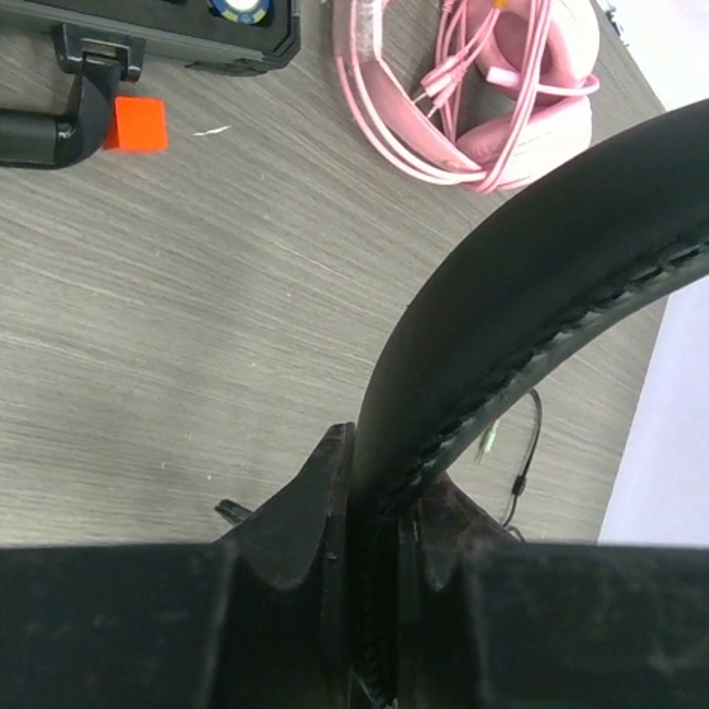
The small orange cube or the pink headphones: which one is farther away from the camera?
pink headphones
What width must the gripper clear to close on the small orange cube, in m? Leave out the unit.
0.027
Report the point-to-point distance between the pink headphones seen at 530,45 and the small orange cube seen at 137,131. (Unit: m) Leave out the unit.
0.267
